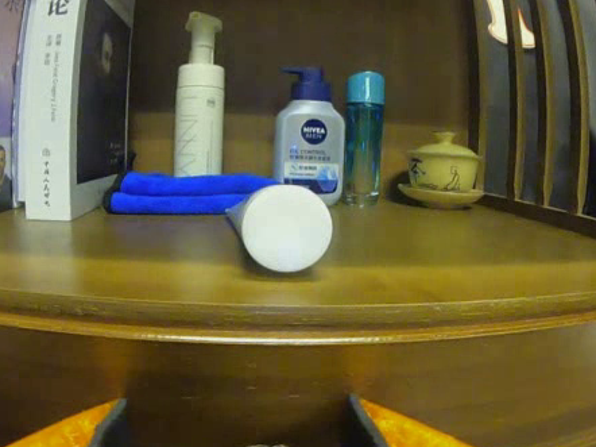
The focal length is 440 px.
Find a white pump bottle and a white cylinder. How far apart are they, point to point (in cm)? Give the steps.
White pump bottle: at (201, 76), depth ≈ 35.0 cm
White cylinder: at (279, 220), depth ≈ 17.2 cm
Difference across the image ≈ 15.5 cm
Depth difference = 35.0 - 17.2 = 17.8 cm
Distance = sqrt(difference across the image^2 + depth difference^2) = sqrt(15.5^2 + 17.8^2) = 23.6 cm
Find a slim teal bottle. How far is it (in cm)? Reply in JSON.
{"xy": [363, 139], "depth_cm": 37.7}
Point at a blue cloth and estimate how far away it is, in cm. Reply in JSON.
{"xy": [123, 200], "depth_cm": 29.7}
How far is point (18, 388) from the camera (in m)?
0.136
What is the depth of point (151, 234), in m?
0.240
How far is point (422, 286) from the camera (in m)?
0.162
